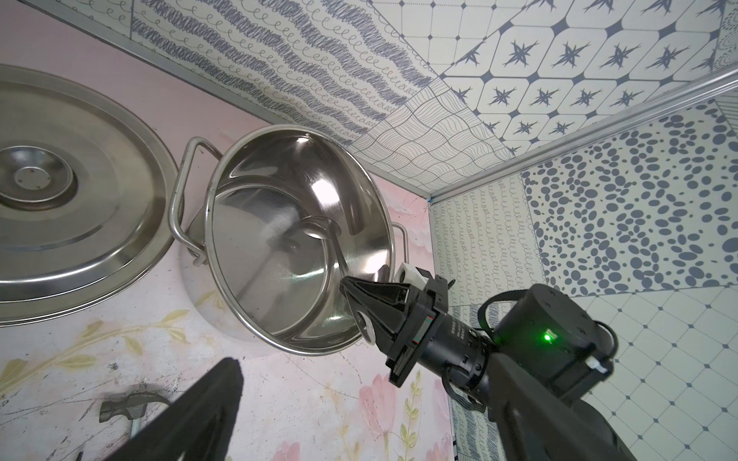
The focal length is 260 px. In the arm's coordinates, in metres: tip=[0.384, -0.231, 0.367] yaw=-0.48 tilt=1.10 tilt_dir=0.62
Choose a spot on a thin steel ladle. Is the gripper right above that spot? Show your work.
Thin steel ladle: pixel (314, 228)
Where the gripper would land: (181, 361)
Offset right in the image ≈ 0.162 m
Offset up in the image ≈ 0.216 m
Image right, in the arm's axes = (cos(yaw), sin(yaw)) = (cos(-0.48), sin(-0.48)) = (0.887, -0.462)
Image up, in the arm's axes = (-sin(yaw), cos(yaw)) = (0.462, 0.887)
Move = offset right * image right + offset up * image up = 0.162 * (0.887, -0.462) + 0.216 * (0.462, 0.887) = (0.243, 0.117) m
Goal = tip + move = (0.384, -0.231) + (0.243, 0.117) = (0.627, -0.114) m
Distance to move = sqrt(0.243^2 + 0.117^2) = 0.270 m
Lined up (within 0.02 m)? 0.270 >= 0.02, so no
